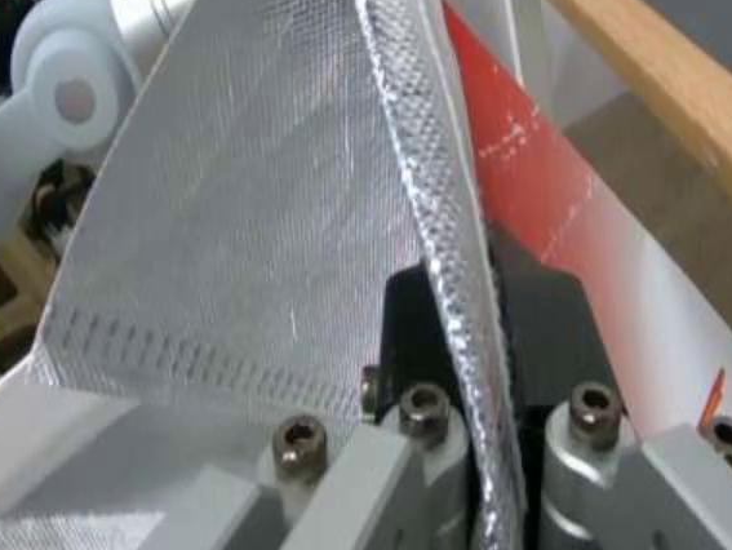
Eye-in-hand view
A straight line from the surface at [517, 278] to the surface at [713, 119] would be 269 millimetres long.
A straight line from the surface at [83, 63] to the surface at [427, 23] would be 364 millimetres long.
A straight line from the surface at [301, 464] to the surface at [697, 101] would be 332 millimetres long.
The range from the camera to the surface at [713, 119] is 326 millimetres.
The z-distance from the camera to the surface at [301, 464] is 92 millimetres.
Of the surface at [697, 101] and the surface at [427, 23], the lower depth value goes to the surface at [427, 23].
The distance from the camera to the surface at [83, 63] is 416 millimetres.
